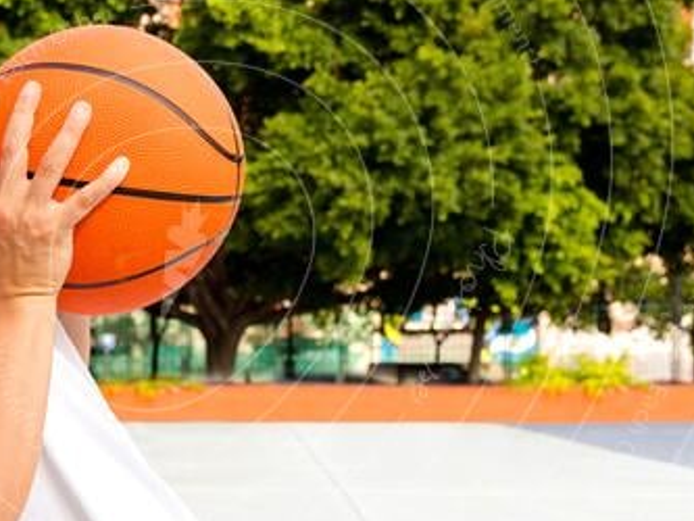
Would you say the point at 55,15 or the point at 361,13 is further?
the point at 361,13

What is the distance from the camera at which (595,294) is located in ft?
69.9

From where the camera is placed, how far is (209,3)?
542 centimetres

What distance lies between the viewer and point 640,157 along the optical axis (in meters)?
20.5

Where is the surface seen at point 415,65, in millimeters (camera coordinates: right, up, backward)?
(628, 1824, -13281)

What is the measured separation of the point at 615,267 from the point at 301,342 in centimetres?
799

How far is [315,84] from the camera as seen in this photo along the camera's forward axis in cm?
1157

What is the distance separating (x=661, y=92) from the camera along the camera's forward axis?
20720 millimetres

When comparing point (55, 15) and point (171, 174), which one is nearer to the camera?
point (171, 174)

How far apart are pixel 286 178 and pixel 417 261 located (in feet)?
15.1

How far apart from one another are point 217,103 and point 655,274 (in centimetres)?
2152

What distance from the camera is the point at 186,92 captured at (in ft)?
5.48

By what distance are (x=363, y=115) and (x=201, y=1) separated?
565 centimetres

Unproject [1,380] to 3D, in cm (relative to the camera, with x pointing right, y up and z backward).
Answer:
(-33, -11, -129)

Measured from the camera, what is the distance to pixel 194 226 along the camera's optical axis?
166 centimetres

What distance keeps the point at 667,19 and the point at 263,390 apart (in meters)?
7.91

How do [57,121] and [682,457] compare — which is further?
[682,457]

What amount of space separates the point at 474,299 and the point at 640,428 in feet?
8.56

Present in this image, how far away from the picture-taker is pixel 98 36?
1.66 metres

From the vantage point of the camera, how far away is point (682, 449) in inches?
587

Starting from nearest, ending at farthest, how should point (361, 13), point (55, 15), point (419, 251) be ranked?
1. point (55, 15)
2. point (361, 13)
3. point (419, 251)

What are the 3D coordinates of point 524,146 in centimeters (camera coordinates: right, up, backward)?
(196, 127, -1598)

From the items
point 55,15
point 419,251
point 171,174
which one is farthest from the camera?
point 419,251
